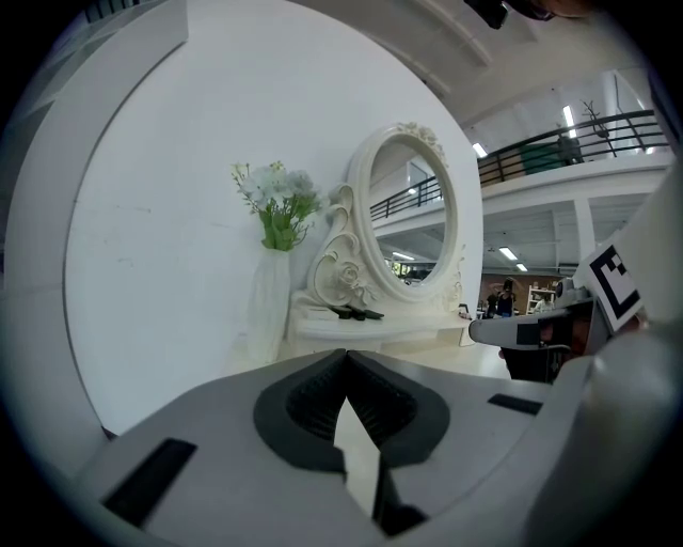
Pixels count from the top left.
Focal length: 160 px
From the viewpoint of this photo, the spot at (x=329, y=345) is 26.8 cm away.
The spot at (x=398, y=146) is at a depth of 48.1 cm.
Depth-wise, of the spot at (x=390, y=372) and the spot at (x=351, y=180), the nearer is the spot at (x=390, y=372).
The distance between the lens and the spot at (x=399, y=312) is 48.4 cm.
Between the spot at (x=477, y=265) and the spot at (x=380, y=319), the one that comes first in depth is the spot at (x=380, y=319).
